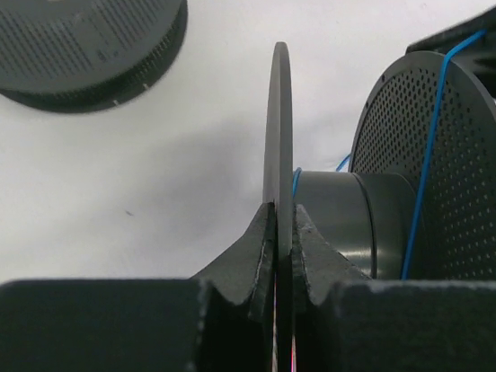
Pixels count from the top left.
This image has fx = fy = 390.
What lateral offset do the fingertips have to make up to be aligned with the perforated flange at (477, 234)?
70 millimeters to the right
